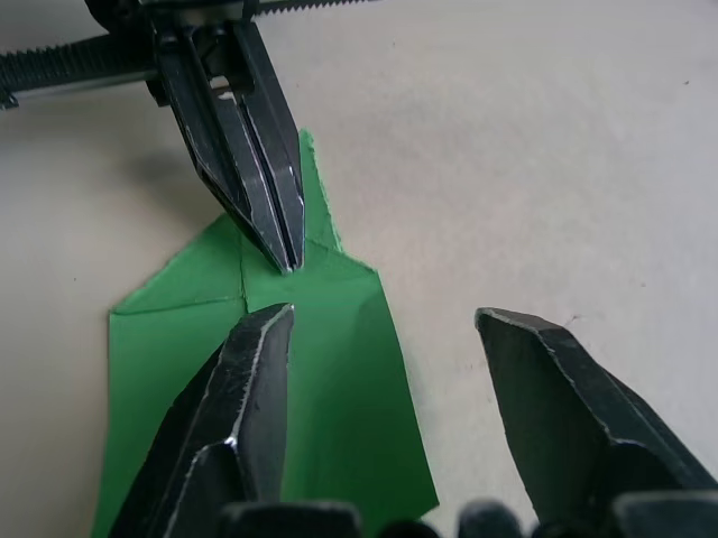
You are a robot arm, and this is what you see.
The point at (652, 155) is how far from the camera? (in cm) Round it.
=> Around 17 centimetres
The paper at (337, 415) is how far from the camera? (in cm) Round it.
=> Around 11 centimetres
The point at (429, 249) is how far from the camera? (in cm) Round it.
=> Around 14 centimetres
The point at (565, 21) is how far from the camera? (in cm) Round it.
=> Around 22 centimetres
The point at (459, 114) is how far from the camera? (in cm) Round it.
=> Around 18 centimetres
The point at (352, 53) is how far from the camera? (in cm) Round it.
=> Around 20 centimetres
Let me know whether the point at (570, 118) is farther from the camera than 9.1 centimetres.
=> Yes
